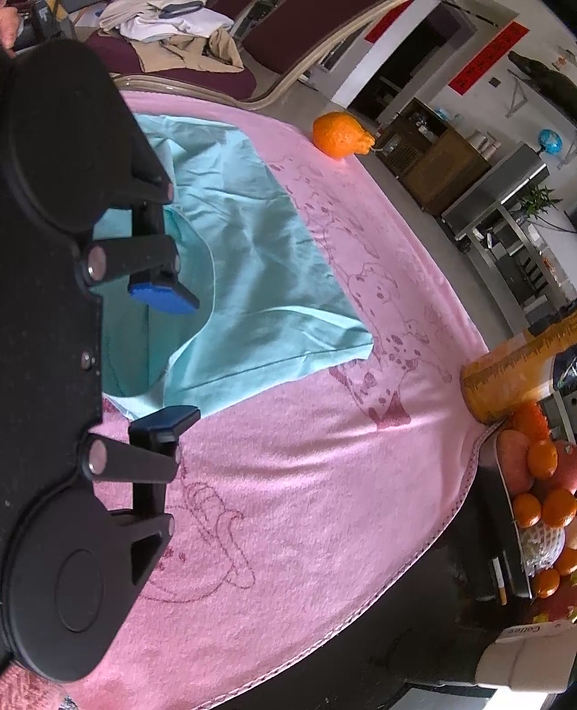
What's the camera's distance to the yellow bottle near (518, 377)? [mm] approx. 304 mm
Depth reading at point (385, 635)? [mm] approx. 179 mm
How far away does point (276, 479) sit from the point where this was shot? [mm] approx. 203 mm
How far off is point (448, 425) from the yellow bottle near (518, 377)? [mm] approx. 107 mm
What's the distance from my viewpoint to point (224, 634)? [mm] approx. 141 mm
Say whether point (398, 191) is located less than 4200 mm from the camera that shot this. yes
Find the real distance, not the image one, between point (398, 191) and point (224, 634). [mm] approx. 2350 mm
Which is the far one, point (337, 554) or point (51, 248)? point (337, 554)
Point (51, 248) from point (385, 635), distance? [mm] approx. 295 mm
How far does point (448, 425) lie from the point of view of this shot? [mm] approx. 321 mm
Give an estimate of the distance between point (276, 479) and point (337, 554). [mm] approx. 72 mm
